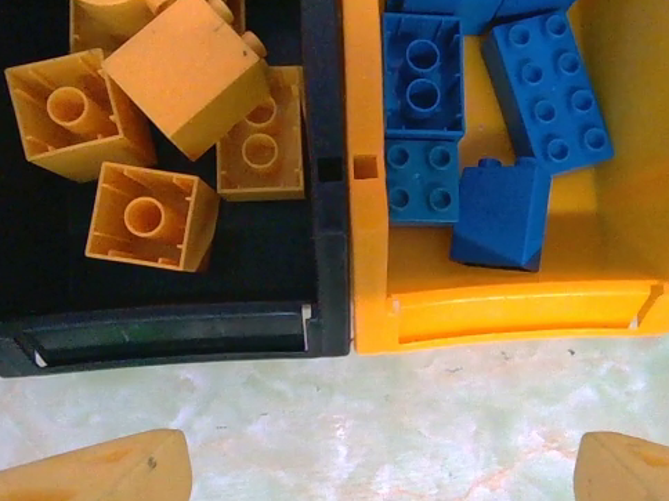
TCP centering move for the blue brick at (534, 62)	Right 2 inches; up 1 inch
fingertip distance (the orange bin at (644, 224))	6 inches
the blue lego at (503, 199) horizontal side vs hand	Right
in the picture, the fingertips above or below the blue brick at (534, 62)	Below
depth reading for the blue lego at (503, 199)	8 inches
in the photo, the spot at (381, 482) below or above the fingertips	Below
